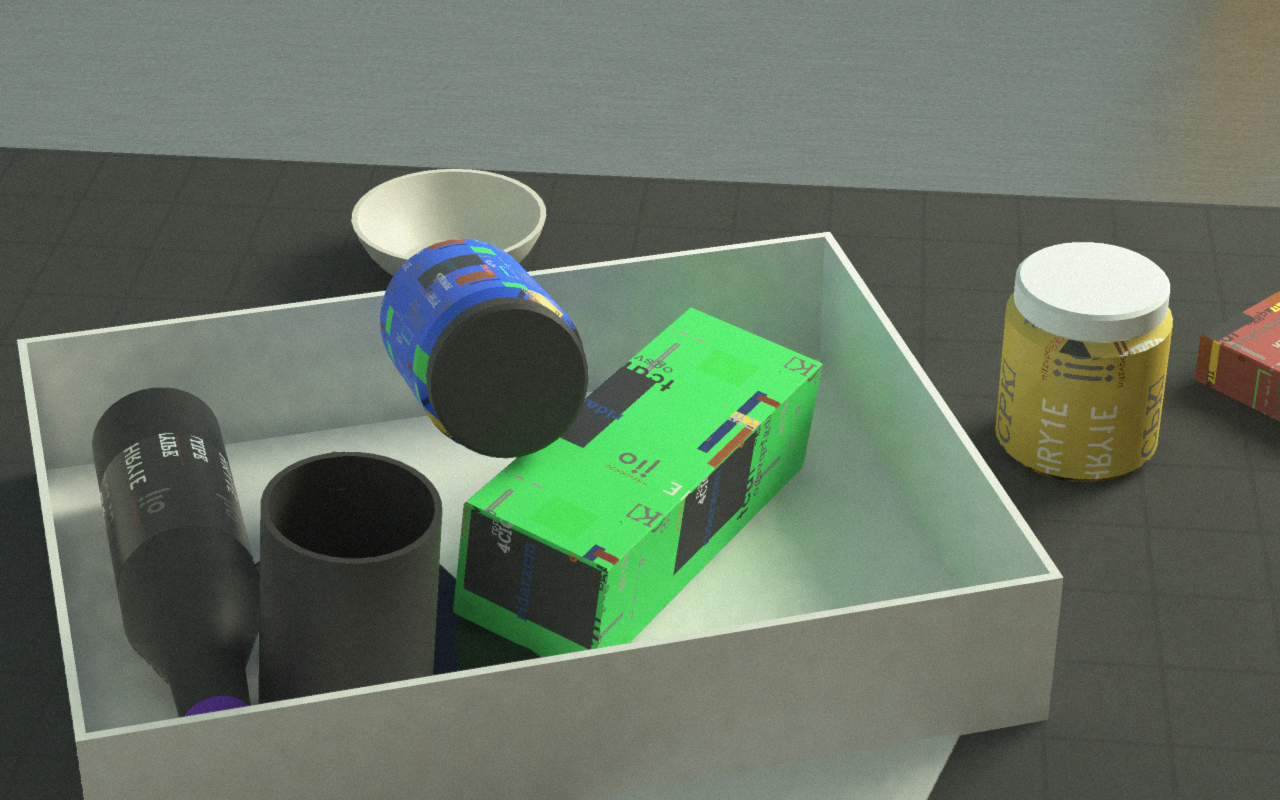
The camera sees the mug @ column 347, row 599 at a depth of 41.2 in.
Ranking the bowl @ column 447, row 214 and the point at column 296, row 643 by depth, the farther comes out as the bowl @ column 447, row 214.
Looking through the camera, the point at column 1040, row 759 is about 44.1 in away.
The bottle @ column 178, row 546 sits 44.9 in from the camera.
Along the camera's viewing axis, the point at column 454, row 316 is 45.5 in out.
